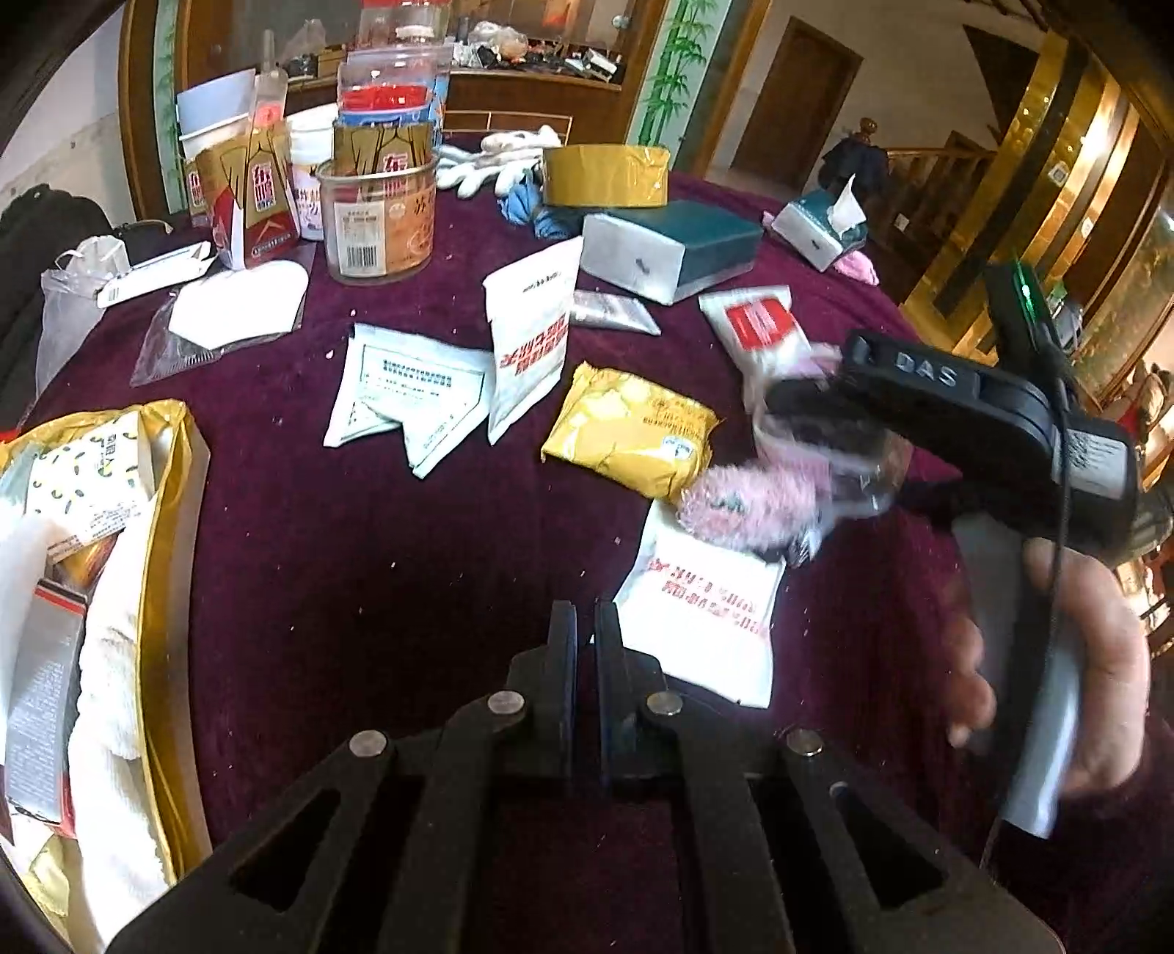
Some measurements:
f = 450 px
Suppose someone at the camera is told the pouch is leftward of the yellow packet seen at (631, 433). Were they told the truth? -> No.
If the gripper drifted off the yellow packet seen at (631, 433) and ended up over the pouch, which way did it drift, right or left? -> Right.
